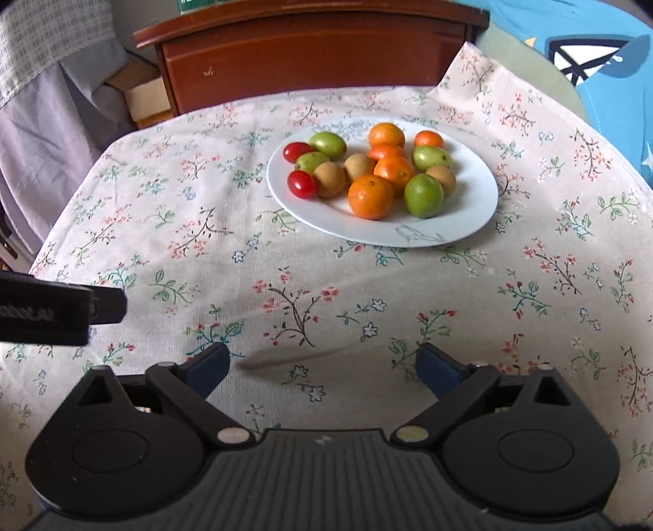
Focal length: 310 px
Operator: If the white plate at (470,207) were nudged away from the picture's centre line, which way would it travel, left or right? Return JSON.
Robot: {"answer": "right"}
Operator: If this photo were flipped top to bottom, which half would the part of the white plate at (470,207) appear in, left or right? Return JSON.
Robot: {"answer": "right"}
